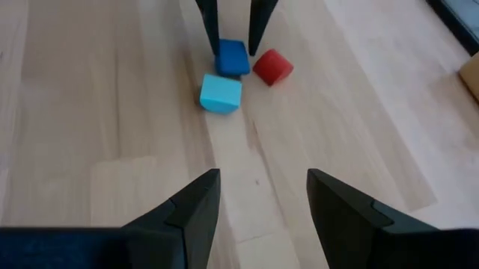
**To point the jaws dead-on at the blue block at [220, 96], how much should they move horizontally and vertically in the gripper's own frame? Measure in inches.**
1.1 in left; 0.5 in up

**distance gripper fingertips→the red block at [273, 67]? Measure in inches.**
7.0 in

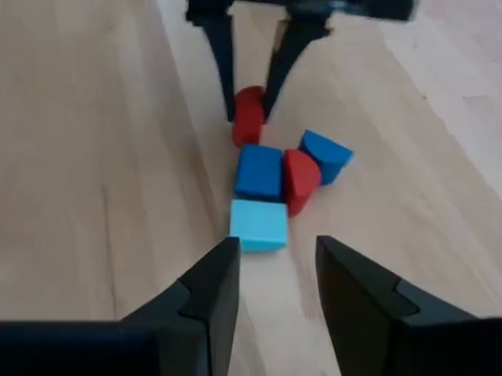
**distance gripper fingertips→the red block at [300, 167]? Measure in inches.**
5.0 in

